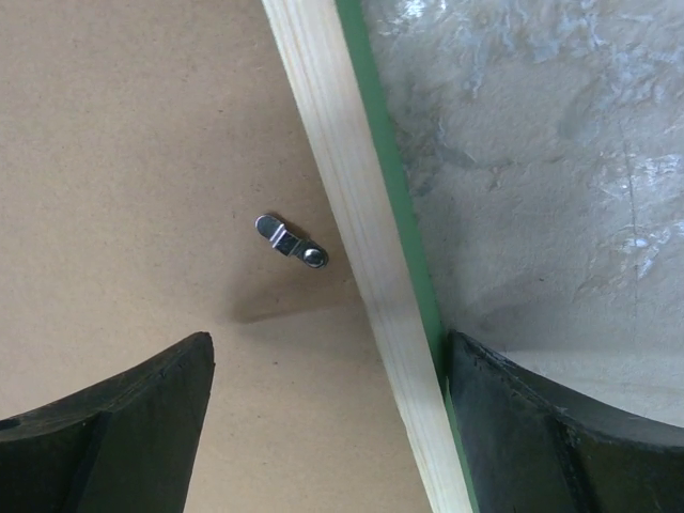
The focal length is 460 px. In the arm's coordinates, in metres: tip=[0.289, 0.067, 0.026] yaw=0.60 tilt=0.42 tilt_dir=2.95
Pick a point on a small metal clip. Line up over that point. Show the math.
Small metal clip: pixel (290, 245)
Where the gripper would land: (334, 318)
Error right in the image ~ -0.014 m
Error up in the image ~ 0.027 m
Image right, in the arm's axes = (cos(yaw), sin(yaw)) = (cos(0.60), sin(0.60)) = (0.825, 0.565)
Image up, in the arm's axes = (-sin(yaw), cos(yaw)) = (-0.565, 0.825)
Move = error right * image right + error up * image up = -0.014 * (0.825, 0.565) + 0.027 * (-0.565, 0.825) = (-0.027, 0.014) m
Goal = tip + move = (0.289, 0.067) + (-0.027, 0.014) = (0.262, 0.081) m
Length of the move = sqrt((-0.027)**2 + 0.014**2) = 0.030 m
Lined up before moving (within 0.02 m)? 0.030 >= 0.02, so no
